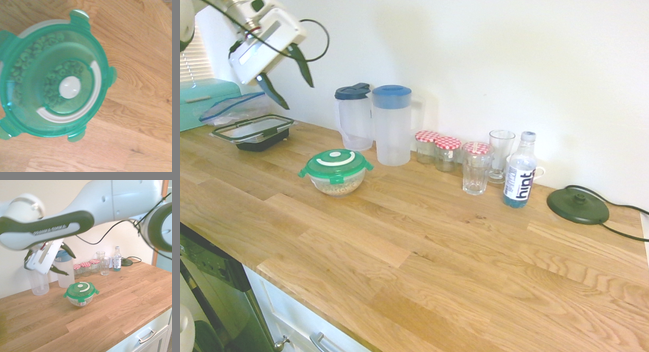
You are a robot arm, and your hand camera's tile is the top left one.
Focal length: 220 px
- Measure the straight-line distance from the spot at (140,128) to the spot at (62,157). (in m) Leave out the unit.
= 0.217
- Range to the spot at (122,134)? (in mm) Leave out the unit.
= 532
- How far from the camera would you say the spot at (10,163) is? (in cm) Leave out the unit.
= 40.3
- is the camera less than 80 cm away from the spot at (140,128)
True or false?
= true
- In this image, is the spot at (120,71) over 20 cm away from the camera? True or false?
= true
